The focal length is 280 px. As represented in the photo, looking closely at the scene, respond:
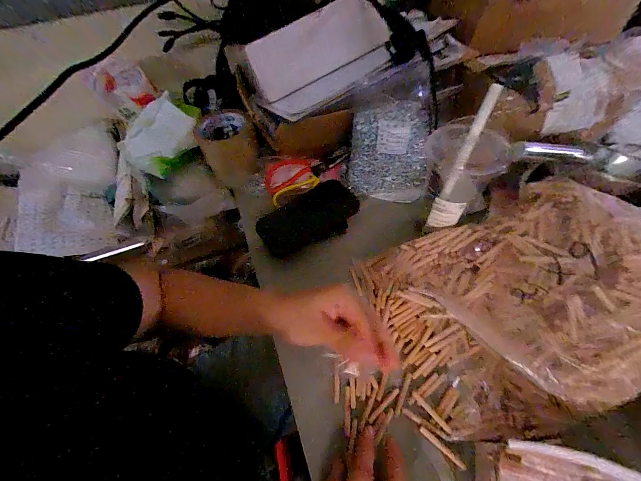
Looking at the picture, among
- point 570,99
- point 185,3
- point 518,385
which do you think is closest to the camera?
point 518,385

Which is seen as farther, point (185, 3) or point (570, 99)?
point (185, 3)

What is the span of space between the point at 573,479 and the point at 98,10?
34.07 inches

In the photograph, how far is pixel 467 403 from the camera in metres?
0.314

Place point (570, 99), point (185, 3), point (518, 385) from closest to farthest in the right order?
1. point (518, 385)
2. point (570, 99)
3. point (185, 3)

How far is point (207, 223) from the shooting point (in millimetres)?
549

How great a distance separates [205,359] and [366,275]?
32.3 cm

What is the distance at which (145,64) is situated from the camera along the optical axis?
1.809ft

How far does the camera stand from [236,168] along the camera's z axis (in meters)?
0.515

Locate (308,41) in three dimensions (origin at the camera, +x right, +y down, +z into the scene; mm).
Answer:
(-20, -343, 486)

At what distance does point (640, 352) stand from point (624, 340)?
13 millimetres

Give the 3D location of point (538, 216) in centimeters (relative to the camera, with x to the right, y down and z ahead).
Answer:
(26.1, -2.9, 33.7)

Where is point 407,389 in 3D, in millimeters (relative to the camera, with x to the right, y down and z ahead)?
(101, 173, 327)

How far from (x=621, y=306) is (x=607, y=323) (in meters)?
0.021

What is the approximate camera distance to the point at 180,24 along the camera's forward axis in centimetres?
48.2

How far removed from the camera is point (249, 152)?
0.500 meters

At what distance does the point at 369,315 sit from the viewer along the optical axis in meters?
0.370

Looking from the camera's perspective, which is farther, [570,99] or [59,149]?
[59,149]

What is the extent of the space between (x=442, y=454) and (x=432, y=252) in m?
0.225

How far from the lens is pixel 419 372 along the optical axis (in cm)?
33.6

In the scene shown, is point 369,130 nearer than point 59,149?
Yes

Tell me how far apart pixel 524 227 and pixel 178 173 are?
536 millimetres

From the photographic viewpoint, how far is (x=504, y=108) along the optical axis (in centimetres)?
41.4
